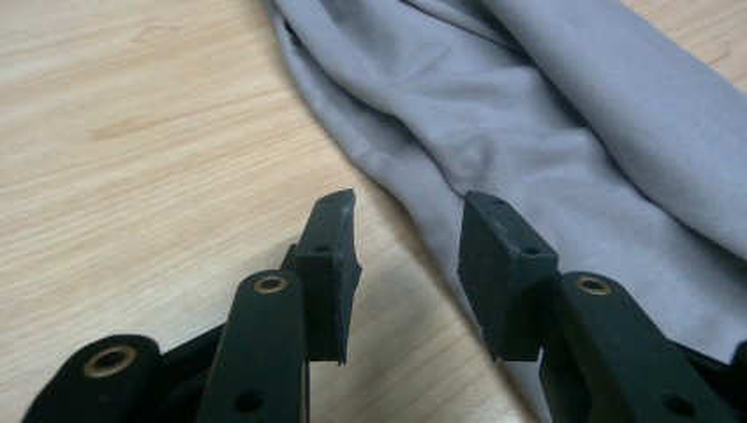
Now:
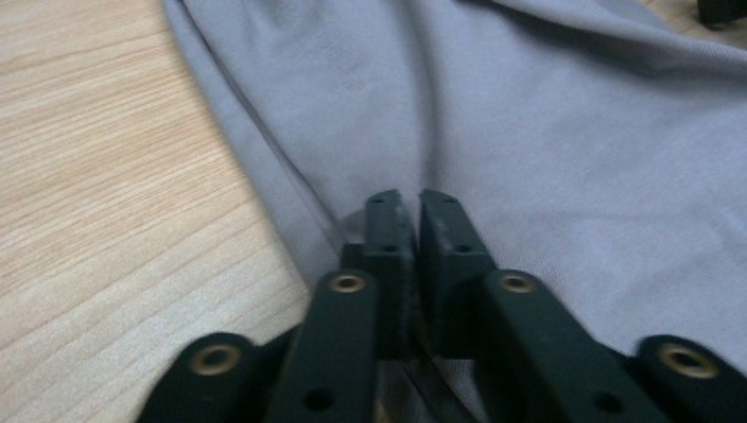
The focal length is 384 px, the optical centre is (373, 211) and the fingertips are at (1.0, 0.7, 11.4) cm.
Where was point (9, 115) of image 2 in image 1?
[128, 175]
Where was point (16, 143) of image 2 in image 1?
[138, 203]
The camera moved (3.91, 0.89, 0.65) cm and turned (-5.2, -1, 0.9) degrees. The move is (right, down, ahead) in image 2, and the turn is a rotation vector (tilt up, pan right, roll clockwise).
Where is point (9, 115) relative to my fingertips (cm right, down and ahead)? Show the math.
In image 1: (128, 175)
Lens distortion: small
With the camera's turn undone = (128, 175) rotated by (5.2, 1, -0.9) degrees = (134, 144)
Shift in x = 134 - 9 = 125 px
Pixels from centre = 134 - 373 = -239 px
Depth = (focal length * move right - pixels from centre * move ahead) / shift = (384 * 3.91 - (-239) * 0.65) / 125 = (1501.44 - (-155.35)) / 125 = 1656.79 / 125 = 13.3 cm
Right of the camera = (x - centre x) * depth / focal length = (9 - 373) * 13.3 / 384 = -12.6 cm
Down from the camera = (y - centre y) * depth / focal length = (115 - 211) * 13.3 / 384 = -3.3 cm
From the fingertips = (right, down, depth) - fingertips = (-12.6, -3.3, 13.3) - (1.0, 0.7, 11.4) = (-13.6, -4.0, 1.9) cm
Between the fingers? no
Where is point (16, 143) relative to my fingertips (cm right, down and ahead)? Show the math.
In image 1: (138, 203)
Lens distortion: small
With the camera's turn undone = (138, 203) rotated by (5.2, 1, -0.9) degrees = (145, 172)
Shift in x = 145 - 16 = 129 px
Pixels from centre = 145 - 373 = -228 px
Depth = (focal length * move right - pixels from centre * move ahead) / shift = (384 * 3.91 - (-228) * 0.65) / 129 = (1501.44 - (-148.2)) / 129 = 1649.64 / 129 = 12.8 cm
Right of the camera = (x - centre x) * depth / focal length = (16 - 373) * 12.8 / 384 = -11.9 cm
Down from the camera = (y - centre y) * depth / focal length = (143 - 211) * 12.8 / 384 = -2.3 cm
From the fingertips = (right, down, depth) - fingertips = (-11.9, -2.3, 12.8) - (1.0, 0.7, 11.4) = (-12.9, -3.0, 1.4) cm
Between the fingers? no
